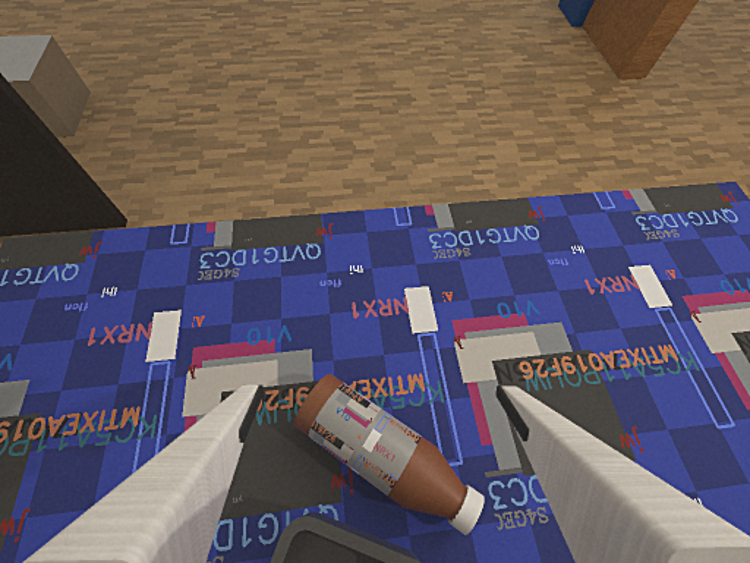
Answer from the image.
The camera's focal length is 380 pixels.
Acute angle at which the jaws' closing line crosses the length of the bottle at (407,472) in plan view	34°
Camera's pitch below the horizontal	61°
